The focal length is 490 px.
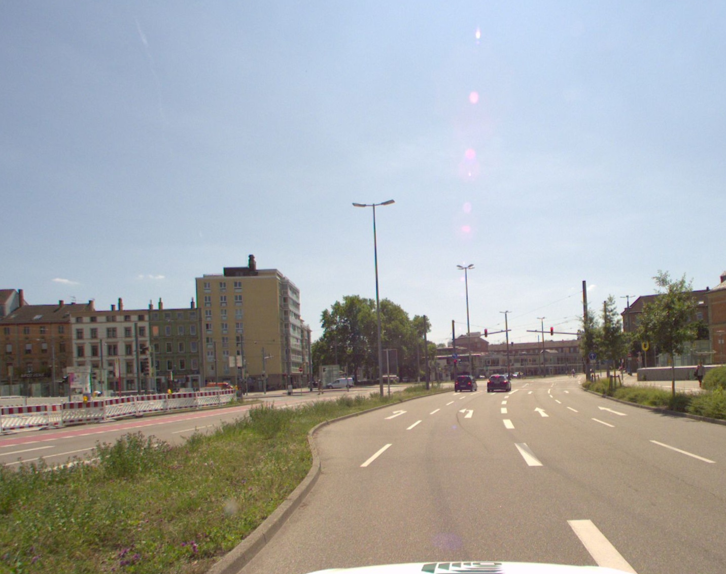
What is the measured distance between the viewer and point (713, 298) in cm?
5862

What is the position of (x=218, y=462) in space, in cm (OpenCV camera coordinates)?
(-254, 310, 901)

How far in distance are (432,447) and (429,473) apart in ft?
9.16

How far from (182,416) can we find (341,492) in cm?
2329

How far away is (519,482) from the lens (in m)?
6.39

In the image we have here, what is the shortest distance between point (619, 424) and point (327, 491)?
416 inches

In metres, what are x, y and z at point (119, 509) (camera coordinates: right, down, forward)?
(-2.49, 2.29, 5.34)

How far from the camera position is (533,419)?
15.9 meters

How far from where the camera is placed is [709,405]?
13.1 metres

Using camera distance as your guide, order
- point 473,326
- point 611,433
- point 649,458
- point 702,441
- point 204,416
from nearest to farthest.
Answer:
1. point 649,458
2. point 702,441
3. point 611,433
4. point 204,416
5. point 473,326

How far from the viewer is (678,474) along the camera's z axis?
626 cm

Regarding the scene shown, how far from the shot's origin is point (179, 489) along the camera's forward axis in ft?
19.7

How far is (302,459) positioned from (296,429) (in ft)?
14.7

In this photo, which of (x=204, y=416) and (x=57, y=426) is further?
(x=204, y=416)

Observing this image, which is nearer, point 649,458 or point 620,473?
point 620,473

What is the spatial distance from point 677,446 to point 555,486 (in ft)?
15.6

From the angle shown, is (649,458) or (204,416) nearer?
(649,458)

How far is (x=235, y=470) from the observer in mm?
8023

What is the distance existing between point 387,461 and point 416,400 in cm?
2256

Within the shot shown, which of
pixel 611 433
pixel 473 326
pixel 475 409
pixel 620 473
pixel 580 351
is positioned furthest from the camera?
pixel 473 326

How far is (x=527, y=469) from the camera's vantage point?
722cm

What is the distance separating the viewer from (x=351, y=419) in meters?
18.2

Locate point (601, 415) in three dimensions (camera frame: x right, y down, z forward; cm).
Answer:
(857, 446, 1611)
